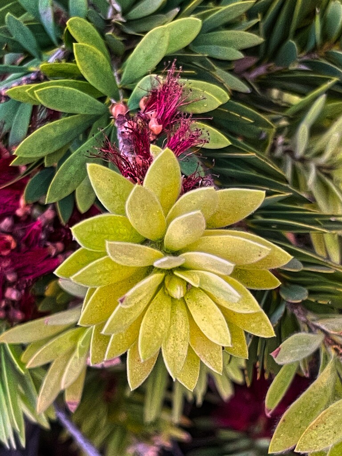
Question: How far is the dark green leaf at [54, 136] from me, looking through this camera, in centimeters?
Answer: 29.5

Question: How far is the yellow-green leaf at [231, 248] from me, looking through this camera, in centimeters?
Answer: 25.4

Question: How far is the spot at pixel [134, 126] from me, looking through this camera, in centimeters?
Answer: 29.3

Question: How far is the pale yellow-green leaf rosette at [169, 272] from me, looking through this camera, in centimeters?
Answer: 27.0

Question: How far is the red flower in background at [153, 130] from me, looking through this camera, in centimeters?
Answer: 28.8

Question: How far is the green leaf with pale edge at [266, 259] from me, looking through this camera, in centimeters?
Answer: 26.8

